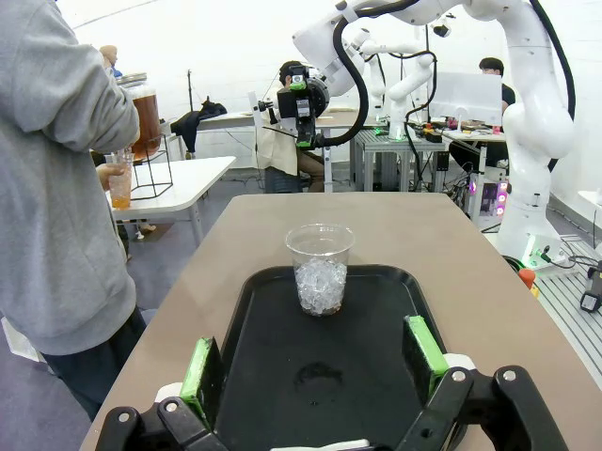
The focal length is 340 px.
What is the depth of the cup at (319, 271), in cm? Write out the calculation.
True size ≈ 12.5 cm
Edge pixels: (319, 224), (319, 315)
Size in the image = 315 - 224 = 91 px
Distance = focal length * true size / size in the image = 340 * 12.5 / 91 = 46.7 cm
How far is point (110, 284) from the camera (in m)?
0.503
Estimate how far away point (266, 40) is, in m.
3.387
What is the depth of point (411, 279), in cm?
50.3
